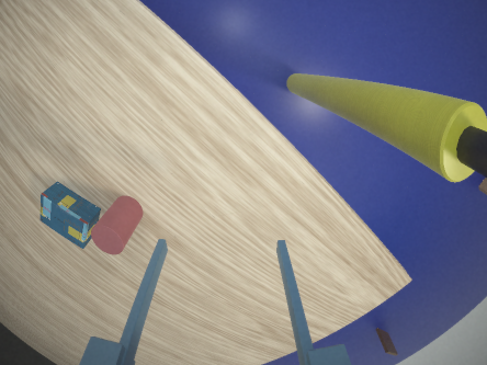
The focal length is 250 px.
What's the left-right separation from the fingertips to pixel (91, 135)? left: 125 mm
Am I to the right of the cylinder, meaning I should slide left? Reply YES or NO. YES
Which direction and how far sideways to align the fingertips with the box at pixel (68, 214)? left: 154 mm
Tell me how the hand must move, in its own frame, to be at pixel (32, 9). left: 198 mm, up: 189 mm, forward: 79 mm
How far left or right should I steer the arm to line up with pixel (179, 198)? left: 43 mm
